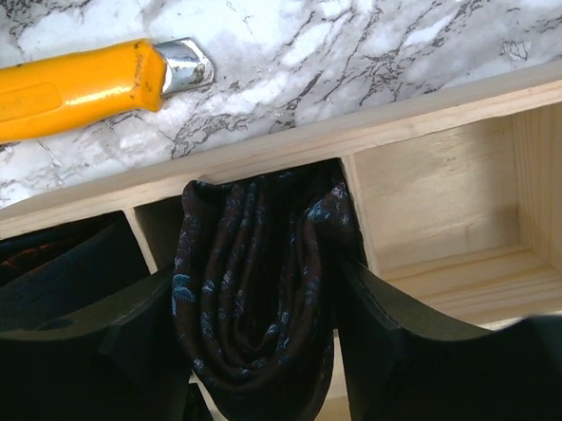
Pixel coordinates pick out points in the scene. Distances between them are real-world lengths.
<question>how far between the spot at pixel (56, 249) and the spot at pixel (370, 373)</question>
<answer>11.8 cm</answer>
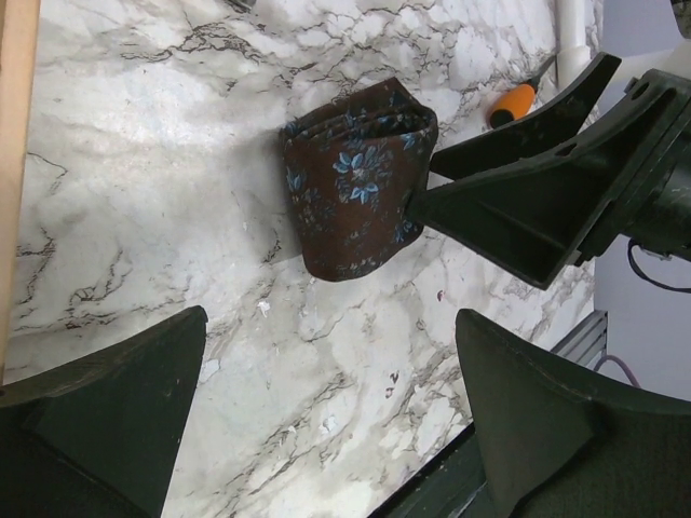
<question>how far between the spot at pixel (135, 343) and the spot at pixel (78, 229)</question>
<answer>7.9 cm</answer>
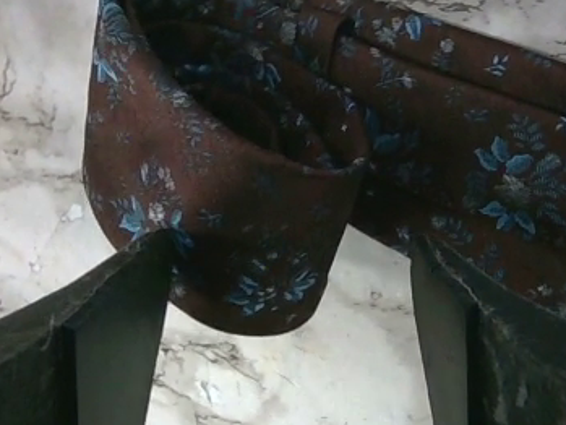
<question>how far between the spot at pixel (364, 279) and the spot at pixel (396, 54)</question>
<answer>7.6 cm</answer>
